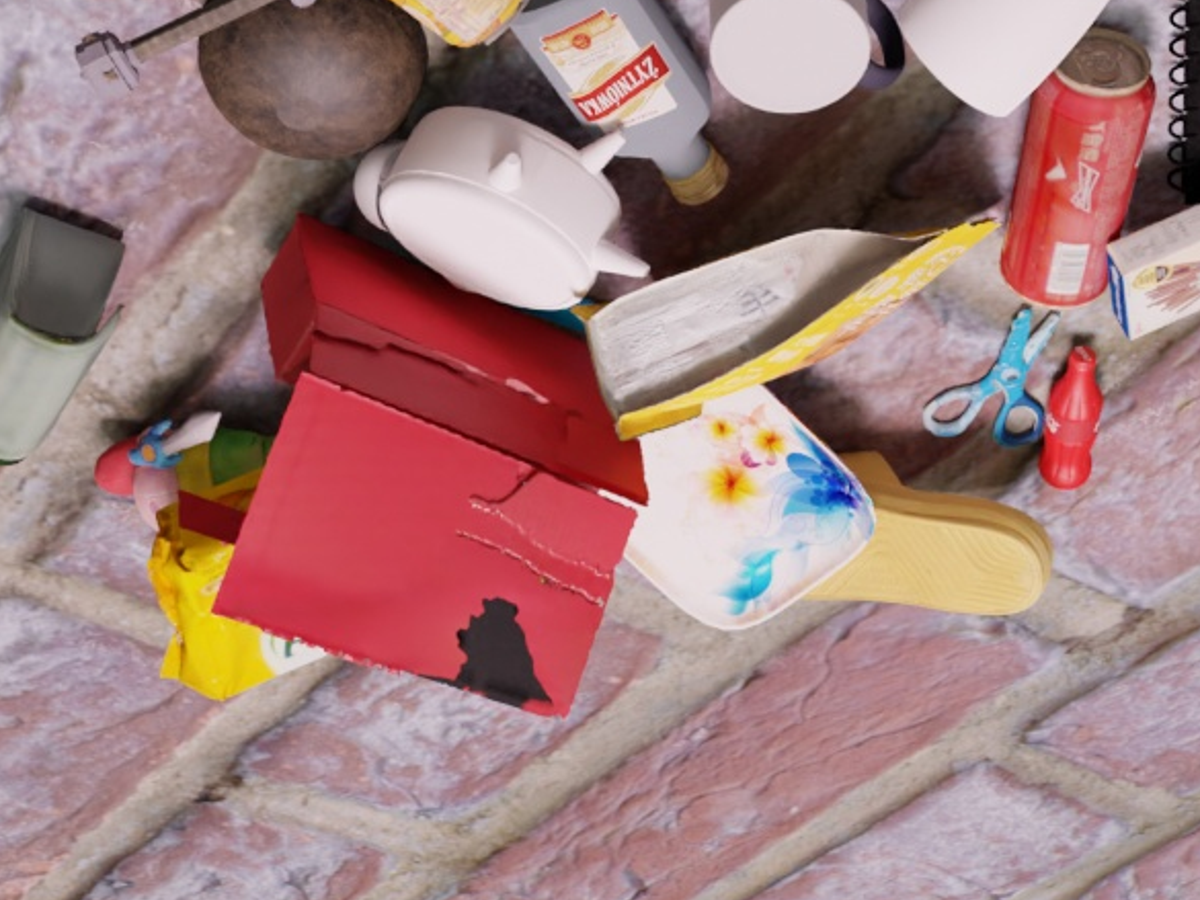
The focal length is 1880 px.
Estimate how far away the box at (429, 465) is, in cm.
103.3
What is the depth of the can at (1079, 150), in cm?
106.9
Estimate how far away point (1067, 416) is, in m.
1.224
